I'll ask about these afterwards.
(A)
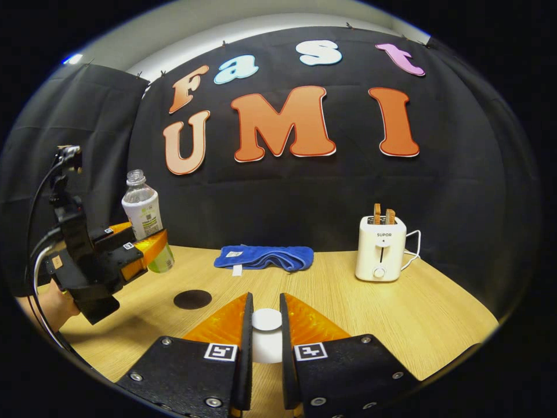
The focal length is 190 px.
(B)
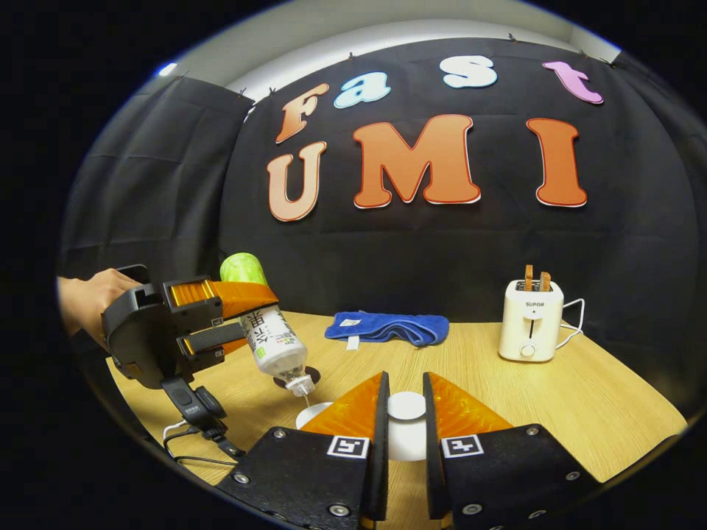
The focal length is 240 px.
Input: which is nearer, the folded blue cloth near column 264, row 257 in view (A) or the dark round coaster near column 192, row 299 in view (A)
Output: the dark round coaster
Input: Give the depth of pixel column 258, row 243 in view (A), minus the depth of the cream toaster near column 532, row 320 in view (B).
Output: 39 centimeters
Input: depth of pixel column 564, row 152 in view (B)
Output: 35 centimeters
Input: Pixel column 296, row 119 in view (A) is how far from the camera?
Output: 59 centimeters
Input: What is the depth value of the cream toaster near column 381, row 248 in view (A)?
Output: 37 centimeters
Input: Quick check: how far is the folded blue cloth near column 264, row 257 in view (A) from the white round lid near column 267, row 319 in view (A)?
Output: 48 centimeters
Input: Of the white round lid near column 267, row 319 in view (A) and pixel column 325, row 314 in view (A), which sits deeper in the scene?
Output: pixel column 325, row 314 in view (A)
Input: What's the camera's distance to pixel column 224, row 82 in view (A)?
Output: 65 centimeters
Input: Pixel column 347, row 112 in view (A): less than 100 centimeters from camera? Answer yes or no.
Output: yes
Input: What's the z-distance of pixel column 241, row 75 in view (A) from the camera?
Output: 62 centimeters
